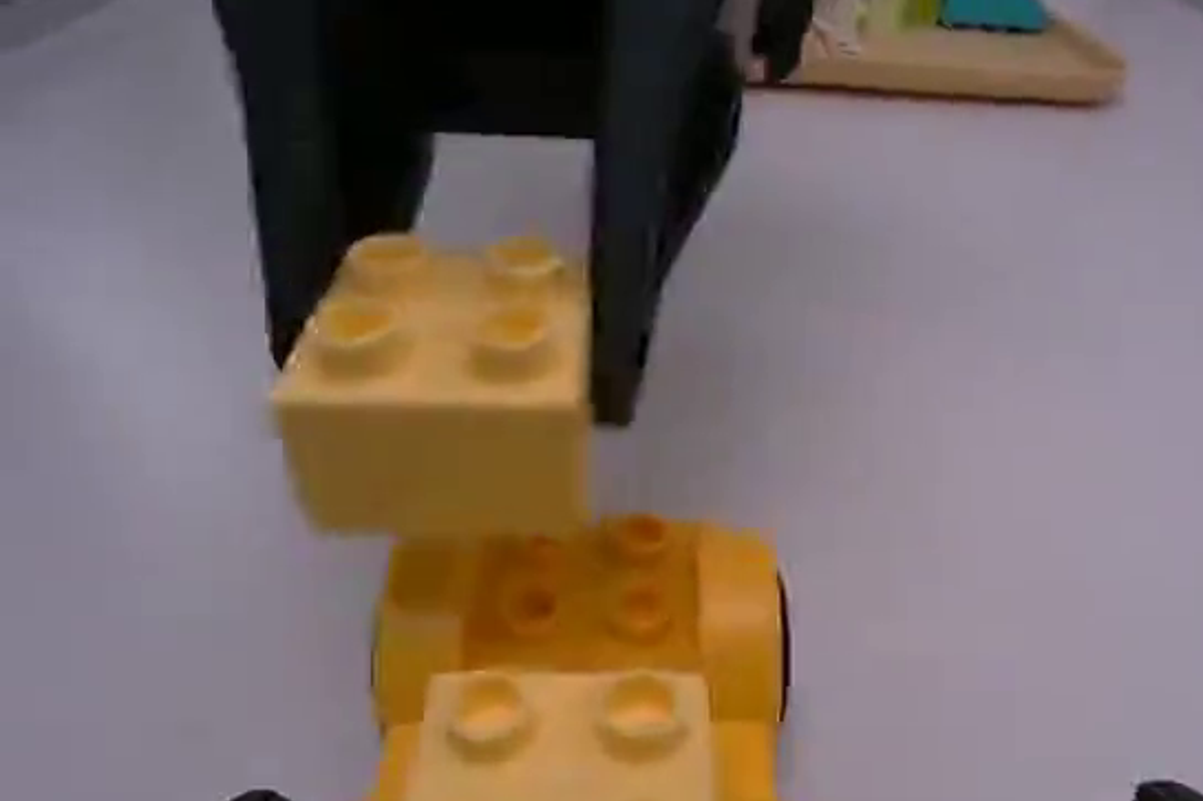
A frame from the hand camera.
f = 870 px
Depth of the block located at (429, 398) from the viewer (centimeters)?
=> 8.9cm
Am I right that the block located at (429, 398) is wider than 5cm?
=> no
